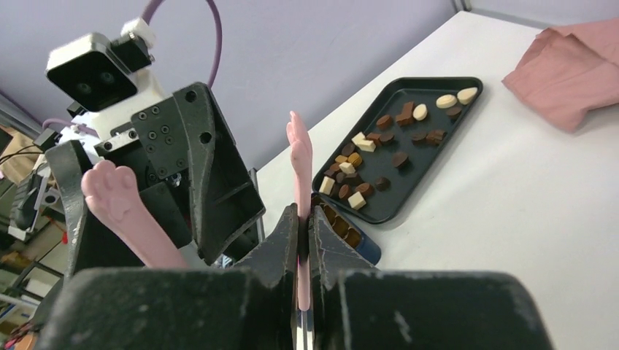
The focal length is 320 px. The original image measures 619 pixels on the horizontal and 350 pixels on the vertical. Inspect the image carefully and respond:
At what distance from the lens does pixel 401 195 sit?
1.827 feet

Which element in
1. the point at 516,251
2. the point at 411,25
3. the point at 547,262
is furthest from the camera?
the point at 411,25

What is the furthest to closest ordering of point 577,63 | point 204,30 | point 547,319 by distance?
point 204,30, point 577,63, point 547,319

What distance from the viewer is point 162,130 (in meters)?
0.221

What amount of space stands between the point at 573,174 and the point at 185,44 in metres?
0.782

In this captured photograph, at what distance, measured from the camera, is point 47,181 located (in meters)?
0.779

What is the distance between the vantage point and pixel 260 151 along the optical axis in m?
0.949

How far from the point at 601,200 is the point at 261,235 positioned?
0.596 m

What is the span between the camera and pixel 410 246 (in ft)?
1.602

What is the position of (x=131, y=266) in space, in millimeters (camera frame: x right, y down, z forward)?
(-117, 60, 207)

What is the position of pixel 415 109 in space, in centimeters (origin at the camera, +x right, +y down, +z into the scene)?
(22.2, -13.7, 64.8)

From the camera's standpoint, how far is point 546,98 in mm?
454

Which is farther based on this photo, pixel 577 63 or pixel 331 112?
pixel 331 112

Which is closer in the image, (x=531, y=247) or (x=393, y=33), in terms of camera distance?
(x=531, y=247)

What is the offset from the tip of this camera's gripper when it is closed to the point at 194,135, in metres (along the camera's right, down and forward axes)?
(-0.071, -0.042, 0.051)

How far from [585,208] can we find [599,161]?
7.1cm

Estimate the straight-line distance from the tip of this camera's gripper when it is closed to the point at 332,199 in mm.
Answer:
497

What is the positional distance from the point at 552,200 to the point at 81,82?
51.5 centimetres

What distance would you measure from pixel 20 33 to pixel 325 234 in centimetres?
89.0

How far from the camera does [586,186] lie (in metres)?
0.388

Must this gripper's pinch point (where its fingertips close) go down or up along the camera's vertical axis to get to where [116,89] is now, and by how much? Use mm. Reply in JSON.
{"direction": "up", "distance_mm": 79}

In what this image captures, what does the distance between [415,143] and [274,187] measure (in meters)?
0.382

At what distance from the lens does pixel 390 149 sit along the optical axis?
25.42 inches

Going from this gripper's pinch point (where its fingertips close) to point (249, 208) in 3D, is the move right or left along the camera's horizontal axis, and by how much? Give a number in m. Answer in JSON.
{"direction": "left", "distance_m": 0.040}

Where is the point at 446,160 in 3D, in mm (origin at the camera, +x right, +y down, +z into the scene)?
(239, -27, 542)

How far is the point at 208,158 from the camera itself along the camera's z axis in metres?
0.190

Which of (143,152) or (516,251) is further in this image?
(516,251)
